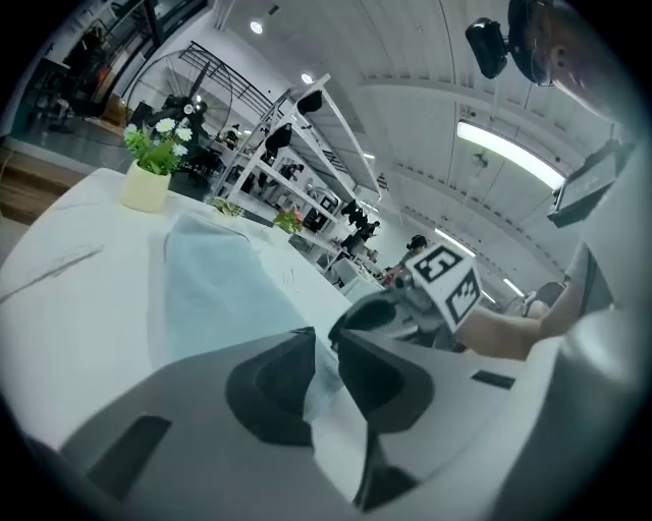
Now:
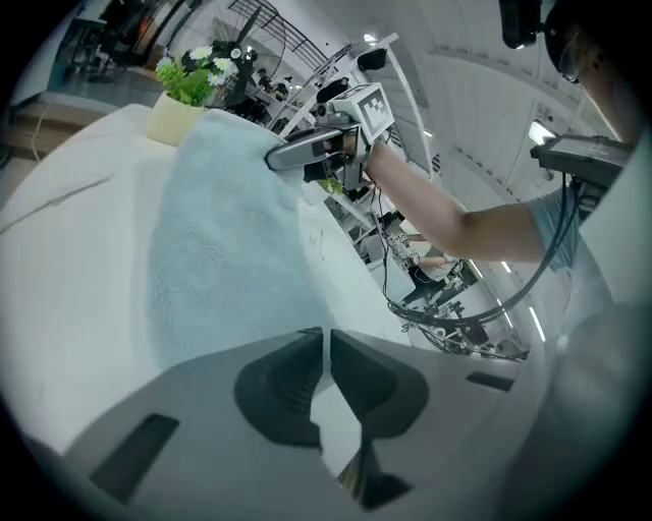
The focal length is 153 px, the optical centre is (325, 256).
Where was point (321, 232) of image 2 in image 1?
[291, 270]
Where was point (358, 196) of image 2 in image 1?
[318, 227]
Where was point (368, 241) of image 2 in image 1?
[337, 266]
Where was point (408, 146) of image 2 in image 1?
[353, 171]
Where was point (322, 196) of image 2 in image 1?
[285, 237]
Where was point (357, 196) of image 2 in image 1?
[317, 227]
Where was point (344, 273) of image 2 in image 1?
[320, 301]
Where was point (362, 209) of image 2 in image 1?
[324, 237]
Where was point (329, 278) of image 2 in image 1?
[308, 308]
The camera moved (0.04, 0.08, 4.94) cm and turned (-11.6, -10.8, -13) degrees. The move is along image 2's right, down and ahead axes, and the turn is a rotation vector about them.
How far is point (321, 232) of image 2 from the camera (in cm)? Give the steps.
Match in image 1: (291, 270)
Lens distortion: small
Corrected for the turn = (291, 270) rotated by (11.6, 10.8, 13) degrees = (321, 234)
Shift in y = 234 − 232 = 2 px, too small to triangulate
Depth ≈ 40.6 cm
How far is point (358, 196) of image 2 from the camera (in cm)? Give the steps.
Match in image 1: (318, 227)
Lens distortion: small
Corrected for the turn = (318, 227) rotated by (11.6, 10.8, 13) degrees = (358, 195)
Shift in y = 195 − 196 = -1 px, too small to triangulate
Depth ≈ 291.5 cm
